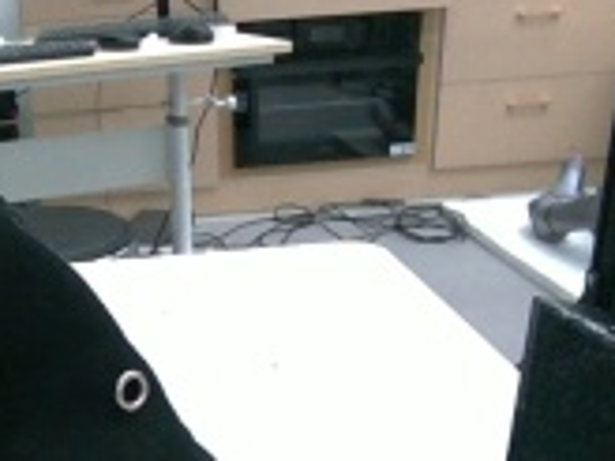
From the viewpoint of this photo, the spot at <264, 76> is 2.8 metres away.
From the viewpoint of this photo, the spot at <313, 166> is 2.9 metres away.
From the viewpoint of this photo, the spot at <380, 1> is 2.7 metres away.
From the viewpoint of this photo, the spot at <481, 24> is 2.8 metres away.
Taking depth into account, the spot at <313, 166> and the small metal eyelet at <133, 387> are 2.7 metres apart.
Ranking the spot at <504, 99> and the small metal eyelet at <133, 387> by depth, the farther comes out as the spot at <504, 99>.
